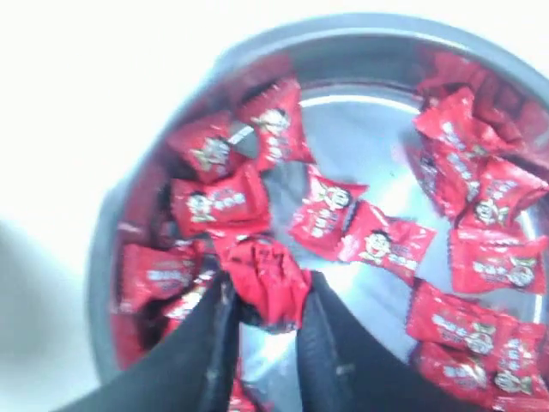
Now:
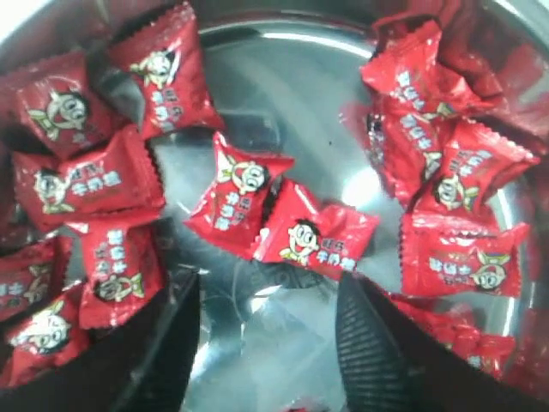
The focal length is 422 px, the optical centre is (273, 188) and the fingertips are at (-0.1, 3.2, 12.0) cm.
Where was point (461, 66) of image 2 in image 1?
[489, 118]
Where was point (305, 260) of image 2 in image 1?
[379, 260]
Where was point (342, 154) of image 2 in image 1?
[401, 183]
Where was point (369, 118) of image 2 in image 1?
[421, 157]
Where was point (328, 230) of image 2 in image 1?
[398, 238]
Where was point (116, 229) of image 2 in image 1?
[242, 234]
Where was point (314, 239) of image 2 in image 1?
[386, 245]
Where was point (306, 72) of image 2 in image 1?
[373, 123]
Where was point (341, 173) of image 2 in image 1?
[401, 197]
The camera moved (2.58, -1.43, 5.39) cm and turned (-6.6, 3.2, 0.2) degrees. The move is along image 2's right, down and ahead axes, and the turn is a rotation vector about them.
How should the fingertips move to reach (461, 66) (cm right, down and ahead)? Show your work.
Match in image 1: (489, 118)
Lens distortion: small
Without the rotation = (489, 118) rotated by (6.6, -3.2, -0.2) degrees = (465, 69)
Parallax in x = 465 − 461 = 4 px, too small to triangulate
Depth ≈ 14.2 cm
Right of the camera = (x − centre x) × depth / focal length = (461 − 273) × 14.2 / 422 = 6.3 cm
Down from the camera = (y − centre y) × depth / focal length = (66 − 188) × 14.2 / 422 = -4.1 cm
From the fingertips = (right, down, depth) − fingertips = (6.3, -4.1, 14.2) − (-0.1, 3.2, 12.0) = (6.4, -7.3, 2.2) cm
If I closed now, would that point be between the fingertips? no
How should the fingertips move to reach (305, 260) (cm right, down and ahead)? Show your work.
Match in image 1: (379, 260)
Lens distortion: small
Without the rotation = (379, 260) rotated by (6.6, -3.2, -0.2) degrees = (353, 210)
Parallax in y = 210 − 260 = -50 px
Pixels from centre = 210 − 188 = 22 px
Depth = (focal length × move down − pixels from centre × move ahead) / parallax = (422 × (-1.43) − 22 × 5.39) / (-50) = (-603.46 − 118.58) / (-50) = -722.04 / (-50) = 14.4 cm
Right of the camera = (x − centre x) × depth / focal length = (305 − 273) × 14.4 / 422 = 1.1 cm
Down from the camera = (y − centre y) × depth / focal length = (260 − 188) × 14.4 / 422 = 2.5 cm
From the fingertips = (right, down, depth) − fingertips = (1.1, 2.5, 14.4) − (-0.1, 3.2, 12.0) = (1.2, -0.7, 2.4) cm
If I closed now, would that point be between the fingertips? no
